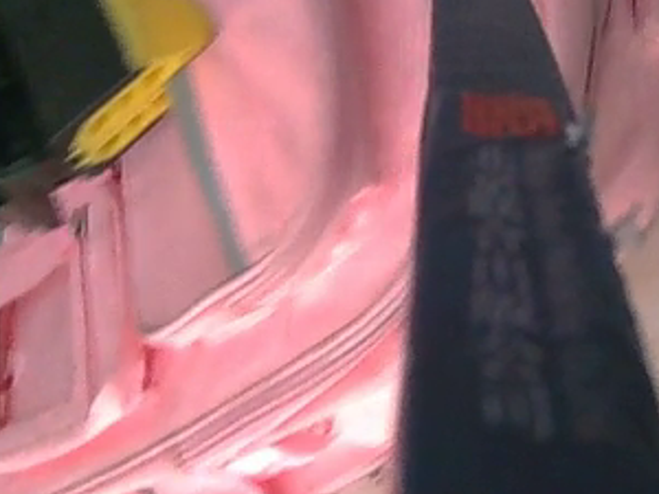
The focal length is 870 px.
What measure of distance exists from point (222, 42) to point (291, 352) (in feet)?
0.382

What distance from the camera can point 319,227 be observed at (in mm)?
301

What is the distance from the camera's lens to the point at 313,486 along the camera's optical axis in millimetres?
388

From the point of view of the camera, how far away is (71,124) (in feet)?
0.935

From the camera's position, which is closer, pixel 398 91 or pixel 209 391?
pixel 398 91

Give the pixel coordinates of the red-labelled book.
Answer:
(528, 438)

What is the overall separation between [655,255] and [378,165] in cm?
12.7

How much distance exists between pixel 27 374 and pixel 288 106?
233mm

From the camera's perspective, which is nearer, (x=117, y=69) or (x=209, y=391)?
(x=117, y=69)

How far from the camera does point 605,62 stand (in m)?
0.294

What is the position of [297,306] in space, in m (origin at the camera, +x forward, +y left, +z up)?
(0.330, 0.011, -0.022)

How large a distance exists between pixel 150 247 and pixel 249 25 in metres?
0.101

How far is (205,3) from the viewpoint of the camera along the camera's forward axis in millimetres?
323

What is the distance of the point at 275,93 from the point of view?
0.299 m

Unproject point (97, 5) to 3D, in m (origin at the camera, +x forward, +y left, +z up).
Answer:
(0.292, 0.073, 0.078)

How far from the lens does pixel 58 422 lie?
414 mm

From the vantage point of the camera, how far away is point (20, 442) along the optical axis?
43.5 cm

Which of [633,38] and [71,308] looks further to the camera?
[71,308]
